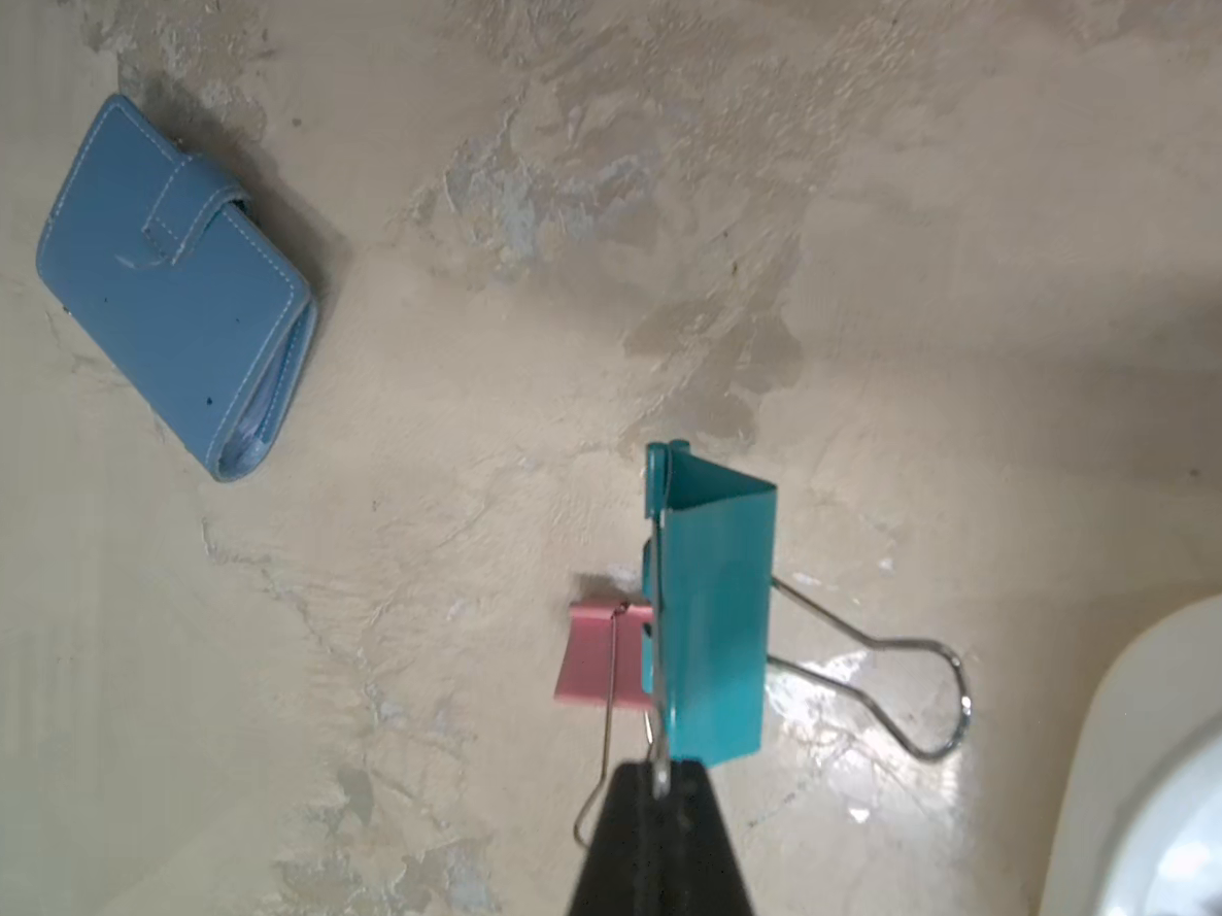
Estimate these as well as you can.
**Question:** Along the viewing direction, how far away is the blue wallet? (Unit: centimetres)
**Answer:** 21

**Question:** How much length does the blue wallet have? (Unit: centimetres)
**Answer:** 10

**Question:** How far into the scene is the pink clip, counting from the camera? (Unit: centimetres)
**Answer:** 19

